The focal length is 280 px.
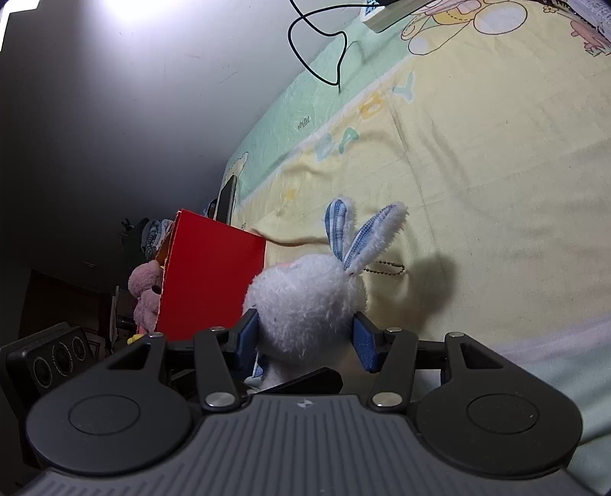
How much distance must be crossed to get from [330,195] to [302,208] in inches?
2.03

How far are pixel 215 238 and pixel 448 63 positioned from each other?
0.34 metres

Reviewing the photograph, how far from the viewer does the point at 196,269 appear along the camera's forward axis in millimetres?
323

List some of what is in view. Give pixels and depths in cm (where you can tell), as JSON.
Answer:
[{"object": "pink plush", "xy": [147, 294], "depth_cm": 36.9}, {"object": "bead chain", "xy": [386, 269]}, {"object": "red box", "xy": [214, 279], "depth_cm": 33.4}]

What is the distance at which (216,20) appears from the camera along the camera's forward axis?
1.338 feet

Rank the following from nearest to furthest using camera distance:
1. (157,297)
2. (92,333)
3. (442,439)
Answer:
1. (442,439)
2. (157,297)
3. (92,333)

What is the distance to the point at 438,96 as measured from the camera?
213 millimetres

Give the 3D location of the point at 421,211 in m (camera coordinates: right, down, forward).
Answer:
(0.088, -0.027, 0.203)

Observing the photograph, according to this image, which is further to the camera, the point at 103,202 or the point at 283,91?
the point at 103,202

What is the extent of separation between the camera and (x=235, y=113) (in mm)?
637

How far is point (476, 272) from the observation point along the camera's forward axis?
15.4cm

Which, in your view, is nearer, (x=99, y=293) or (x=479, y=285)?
(x=479, y=285)

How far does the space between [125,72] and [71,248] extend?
4.793ft

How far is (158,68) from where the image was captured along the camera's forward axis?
0.49m

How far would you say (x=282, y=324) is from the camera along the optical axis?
126mm

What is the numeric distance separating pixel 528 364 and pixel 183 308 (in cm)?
32.0

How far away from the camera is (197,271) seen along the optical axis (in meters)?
0.32

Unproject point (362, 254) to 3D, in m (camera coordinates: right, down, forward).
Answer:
(0.028, 0.004, 0.140)
